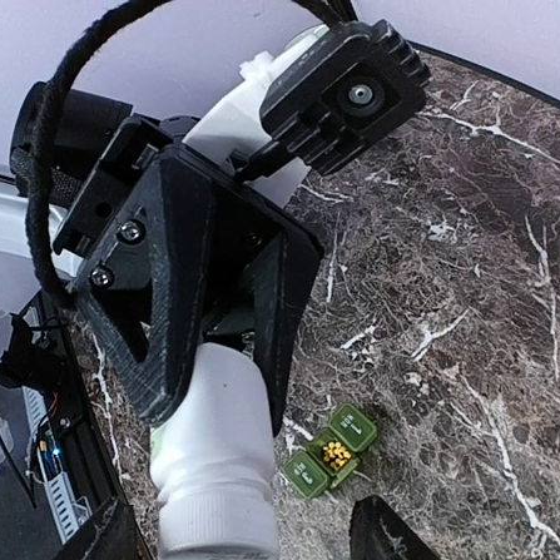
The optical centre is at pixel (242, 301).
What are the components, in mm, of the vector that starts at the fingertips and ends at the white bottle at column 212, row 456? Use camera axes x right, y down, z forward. -6, -20, -9
